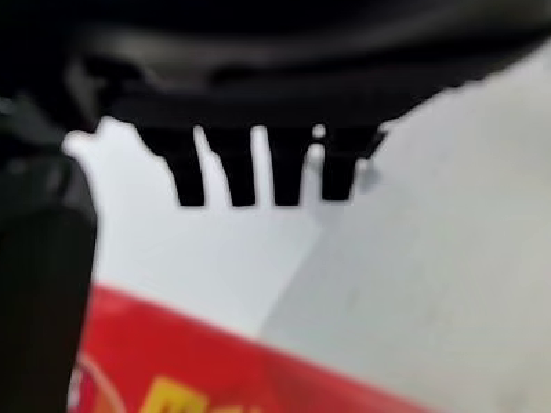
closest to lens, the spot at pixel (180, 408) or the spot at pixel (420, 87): the spot at pixel (420, 87)
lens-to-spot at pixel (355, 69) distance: 6.0 centimeters
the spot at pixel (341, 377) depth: 12.1 centimeters
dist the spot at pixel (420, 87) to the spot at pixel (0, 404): 8.1 centimeters
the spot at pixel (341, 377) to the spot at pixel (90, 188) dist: 9.0 centimeters
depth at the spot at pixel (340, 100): 6.9 centimeters
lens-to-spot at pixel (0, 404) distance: 6.3 centimeters
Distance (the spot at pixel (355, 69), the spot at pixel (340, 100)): 0.9 centimeters
